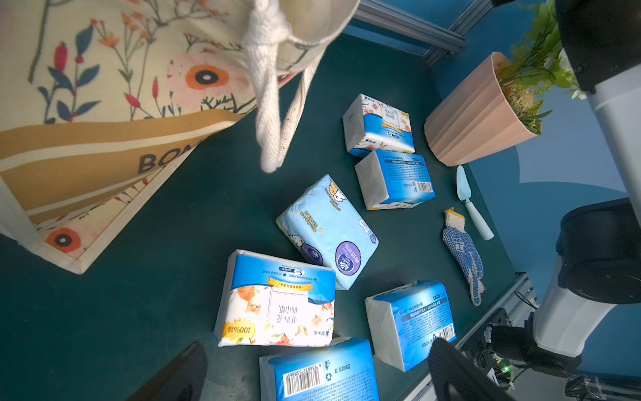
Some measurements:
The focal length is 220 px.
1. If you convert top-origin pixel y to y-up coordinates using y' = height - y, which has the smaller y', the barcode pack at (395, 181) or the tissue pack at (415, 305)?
the tissue pack
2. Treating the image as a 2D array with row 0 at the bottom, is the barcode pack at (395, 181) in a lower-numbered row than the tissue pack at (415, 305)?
no
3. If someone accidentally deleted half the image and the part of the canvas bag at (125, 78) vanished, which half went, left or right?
left
